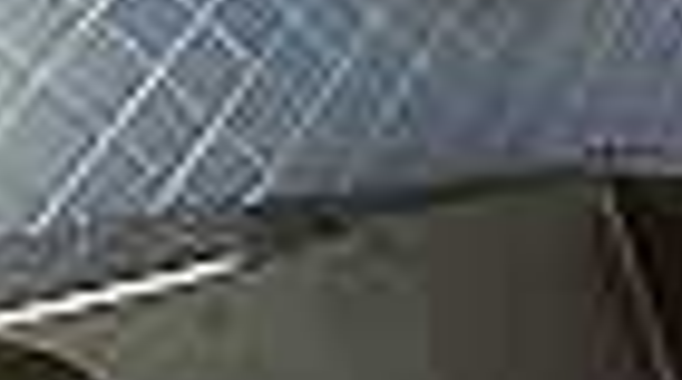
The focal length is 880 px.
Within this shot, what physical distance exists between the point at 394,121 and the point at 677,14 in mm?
401

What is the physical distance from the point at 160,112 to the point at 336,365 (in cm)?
29.8

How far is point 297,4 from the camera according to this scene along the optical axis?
64.5 cm

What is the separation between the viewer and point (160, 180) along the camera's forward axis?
0.576 m

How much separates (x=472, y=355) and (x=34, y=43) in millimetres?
321

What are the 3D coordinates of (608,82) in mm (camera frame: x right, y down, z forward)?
(260, -104, 826)

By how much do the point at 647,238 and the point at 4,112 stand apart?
0.377 m

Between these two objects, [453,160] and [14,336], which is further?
[453,160]

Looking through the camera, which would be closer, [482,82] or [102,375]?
[102,375]

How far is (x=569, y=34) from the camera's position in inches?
31.56

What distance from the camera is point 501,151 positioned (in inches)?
29.15

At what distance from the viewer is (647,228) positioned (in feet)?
1.600

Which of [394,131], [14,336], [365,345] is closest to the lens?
[14,336]

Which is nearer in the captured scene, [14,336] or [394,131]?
[14,336]

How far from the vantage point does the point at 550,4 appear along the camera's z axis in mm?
789

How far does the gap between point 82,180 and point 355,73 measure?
218 millimetres

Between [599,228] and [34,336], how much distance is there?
0.316m

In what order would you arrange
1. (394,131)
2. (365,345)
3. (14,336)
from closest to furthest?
(14,336)
(365,345)
(394,131)

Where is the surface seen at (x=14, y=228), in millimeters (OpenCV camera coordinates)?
(-184, 23, 526)

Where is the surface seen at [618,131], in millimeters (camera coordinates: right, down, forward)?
(269, -57, 825)

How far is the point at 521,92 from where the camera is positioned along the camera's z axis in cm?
75.9

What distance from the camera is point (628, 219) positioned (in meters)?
0.497

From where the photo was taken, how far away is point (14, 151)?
53.1cm
